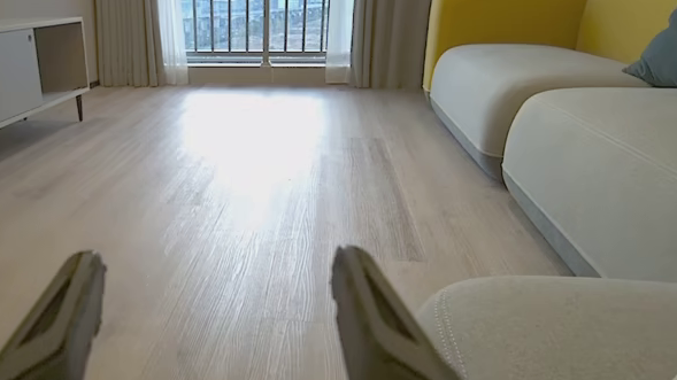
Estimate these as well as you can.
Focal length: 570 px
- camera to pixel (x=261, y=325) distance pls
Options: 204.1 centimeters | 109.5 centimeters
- 109.5 centimeters
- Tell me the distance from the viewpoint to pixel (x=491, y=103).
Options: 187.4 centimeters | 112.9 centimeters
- 187.4 centimeters
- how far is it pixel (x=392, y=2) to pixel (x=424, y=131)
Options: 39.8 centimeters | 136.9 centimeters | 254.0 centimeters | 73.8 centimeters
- 136.9 centimeters
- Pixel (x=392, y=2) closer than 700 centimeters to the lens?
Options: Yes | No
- Yes
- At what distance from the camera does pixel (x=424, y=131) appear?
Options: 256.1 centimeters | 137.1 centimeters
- 256.1 centimeters
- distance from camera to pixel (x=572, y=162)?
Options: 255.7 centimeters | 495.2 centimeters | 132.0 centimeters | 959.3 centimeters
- 132.0 centimeters
